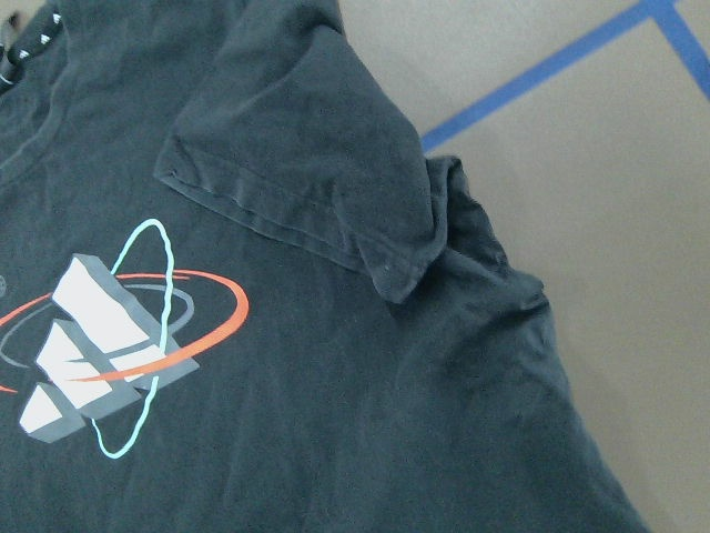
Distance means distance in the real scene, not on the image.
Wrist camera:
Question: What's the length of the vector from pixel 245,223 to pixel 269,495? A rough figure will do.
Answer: 16 centimeters

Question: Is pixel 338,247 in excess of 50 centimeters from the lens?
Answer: Nope

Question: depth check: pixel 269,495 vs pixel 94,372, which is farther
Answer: Pixel 94,372

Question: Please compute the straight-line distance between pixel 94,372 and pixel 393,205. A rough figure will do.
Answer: 25 centimeters

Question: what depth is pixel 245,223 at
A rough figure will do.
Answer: 32 centimeters

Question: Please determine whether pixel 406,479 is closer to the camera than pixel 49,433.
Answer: Yep

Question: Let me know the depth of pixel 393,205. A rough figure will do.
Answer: 26 centimeters

